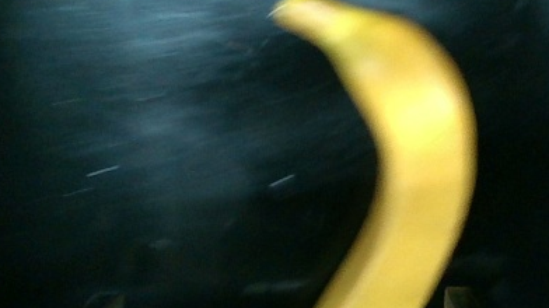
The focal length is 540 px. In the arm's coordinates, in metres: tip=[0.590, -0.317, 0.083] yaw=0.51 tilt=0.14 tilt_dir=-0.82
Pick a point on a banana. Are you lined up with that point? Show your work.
Banana: pixel (395, 203)
Spot straight below the gripper: (293, 183)
Gap right in the picture ≈ 0.043 m
Gap up in the picture ≈ 0.002 m
Picture right, in the arm's axes = (cos(yaw), sin(yaw)) = (cos(0.51), sin(0.51)) = (0.873, 0.488)
Picture up, in the arm's axes = (-sin(yaw), cos(yaw)) = (-0.488, 0.873)
Move = gap right × picture right + gap up × picture up = 0.043 × (0.873, 0.488) + 0.002 × (-0.488, 0.873) = (0.037, 0.023) m
Goal = tip + move = (0.590, -0.317) + (0.037, 0.023) = (0.627, -0.294) m
Length of the move = √(0.037² + 0.023²) = 0.044 m
Lined up (within 0.02 m)? 0.044 ≥ 0.02, so no
